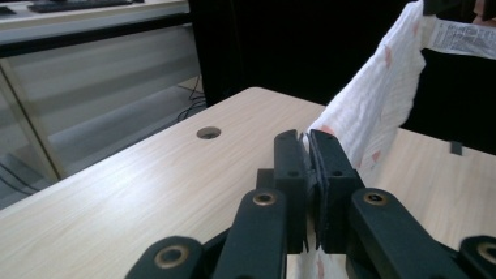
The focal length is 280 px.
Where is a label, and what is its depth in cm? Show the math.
Position in the image: (458, 38)
Edges: (471, 55), (475, 25)
Size in pixels = sqrt((475 - 471)**2 + (55 - 25)**2) = 30 px
Actual size ~ 2.7 cm
Depth = focal length * actual size / size in pixels = 280 * 2.7 / 30 = 25.2 cm
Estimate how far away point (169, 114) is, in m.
2.02
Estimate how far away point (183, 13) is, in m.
1.35
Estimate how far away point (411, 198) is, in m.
0.43
